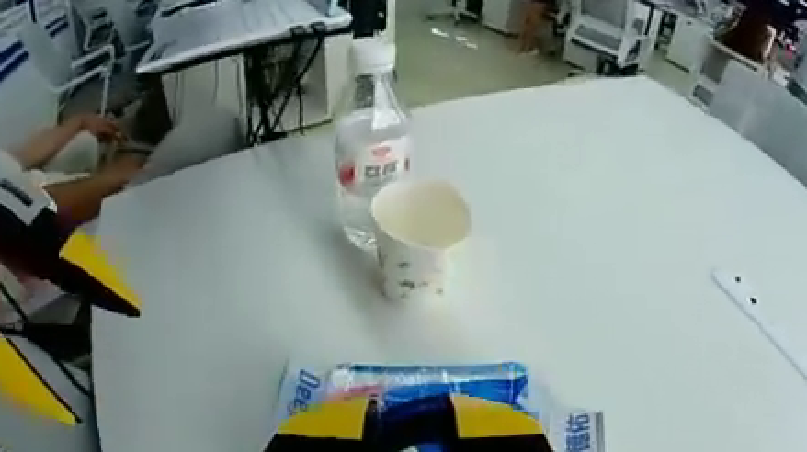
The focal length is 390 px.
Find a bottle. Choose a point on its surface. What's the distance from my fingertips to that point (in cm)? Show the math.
Where the fingertips would meet: pixel (431, 382), depth ≈ 12.8 cm
Bottle: pixel (374, 142), depth ≈ 26.9 cm
Ahead = object depth - fingertip depth = 26.9 - 12.8 = 14.1 cm
Right of the fingertips ≈ -2.9 cm
Down from the fingertips ≈ -11.3 cm
Straight-line distance = √(ahead² + right² + down²) = √(14.1² + (-2.9)² + (-11.3)²) = 18.3 cm
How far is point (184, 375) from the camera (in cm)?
24.0
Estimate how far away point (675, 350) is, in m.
0.264
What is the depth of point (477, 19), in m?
3.973
